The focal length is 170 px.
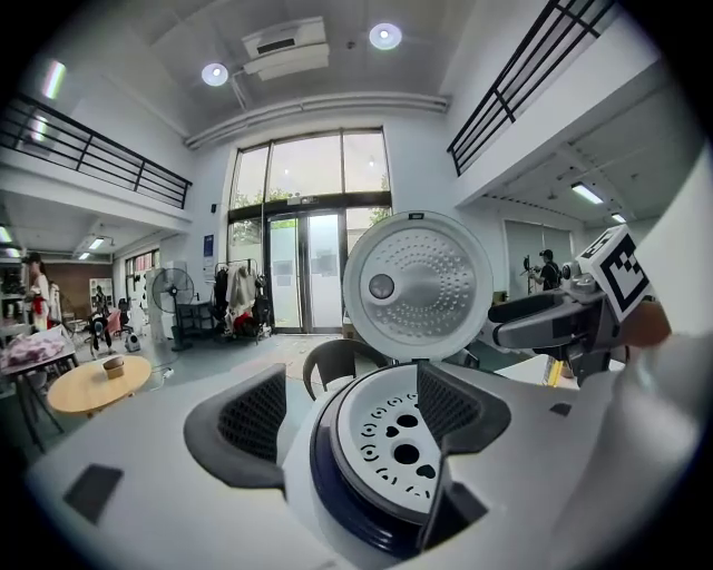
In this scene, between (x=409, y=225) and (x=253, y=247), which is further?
(x=253, y=247)

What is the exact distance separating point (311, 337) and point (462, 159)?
498.2cm

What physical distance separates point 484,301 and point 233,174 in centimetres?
559.5

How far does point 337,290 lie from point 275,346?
1.663 meters

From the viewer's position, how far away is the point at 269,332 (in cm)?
346.4

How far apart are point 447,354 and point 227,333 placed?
4.141 metres

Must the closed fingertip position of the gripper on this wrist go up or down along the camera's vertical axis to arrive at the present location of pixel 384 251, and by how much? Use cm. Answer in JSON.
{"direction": "up", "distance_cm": 11.5}

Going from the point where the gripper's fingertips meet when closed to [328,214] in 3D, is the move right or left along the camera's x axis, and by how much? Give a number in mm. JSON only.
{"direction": "left", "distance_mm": 579}

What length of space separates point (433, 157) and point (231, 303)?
5.342 metres

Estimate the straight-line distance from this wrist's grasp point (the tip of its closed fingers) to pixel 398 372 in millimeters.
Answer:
179

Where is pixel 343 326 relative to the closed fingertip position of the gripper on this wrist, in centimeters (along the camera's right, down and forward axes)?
(-17.6, 63.4, 250.2)

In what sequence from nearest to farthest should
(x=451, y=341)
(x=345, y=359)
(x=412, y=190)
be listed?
1. (x=451, y=341)
2. (x=345, y=359)
3. (x=412, y=190)

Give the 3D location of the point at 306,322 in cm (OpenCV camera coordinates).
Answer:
(-103.3, 85.7, 357.2)

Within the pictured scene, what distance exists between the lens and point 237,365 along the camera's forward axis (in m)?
2.148

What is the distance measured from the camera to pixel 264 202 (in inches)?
138.24

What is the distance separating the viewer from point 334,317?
3566mm

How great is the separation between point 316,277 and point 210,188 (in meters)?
3.727

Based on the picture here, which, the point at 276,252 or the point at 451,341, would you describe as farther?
the point at 276,252

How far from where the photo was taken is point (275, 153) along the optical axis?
11.674 feet

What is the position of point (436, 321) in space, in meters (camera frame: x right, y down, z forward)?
(0.154, 0.072, 0.297)

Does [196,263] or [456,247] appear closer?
[456,247]

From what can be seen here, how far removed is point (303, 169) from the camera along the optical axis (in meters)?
3.523

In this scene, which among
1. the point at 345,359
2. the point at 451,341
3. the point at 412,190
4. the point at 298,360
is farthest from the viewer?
the point at 412,190

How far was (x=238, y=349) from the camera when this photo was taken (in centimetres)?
275.1

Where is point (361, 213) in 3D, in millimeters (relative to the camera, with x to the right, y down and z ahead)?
(154, -1508, 3489)

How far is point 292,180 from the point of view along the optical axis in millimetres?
3539

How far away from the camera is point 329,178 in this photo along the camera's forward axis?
3.492 metres
